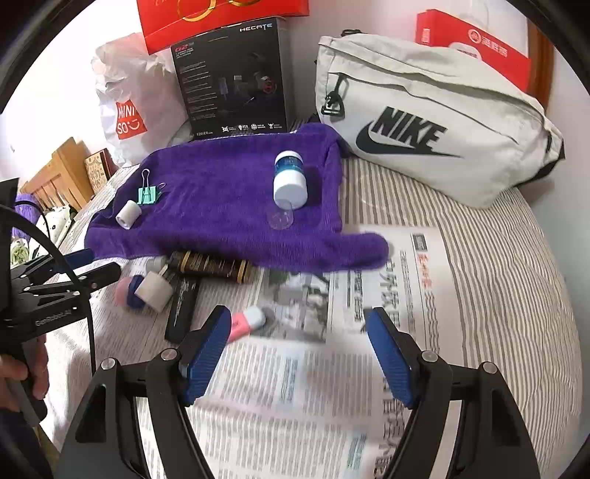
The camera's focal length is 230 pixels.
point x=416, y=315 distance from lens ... 16 centimeters
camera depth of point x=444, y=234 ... 22 centimeters
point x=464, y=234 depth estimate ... 22 centimeters
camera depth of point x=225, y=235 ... 18 centimeters
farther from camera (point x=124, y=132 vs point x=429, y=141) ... point x=124, y=132
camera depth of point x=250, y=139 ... 31 centimeters
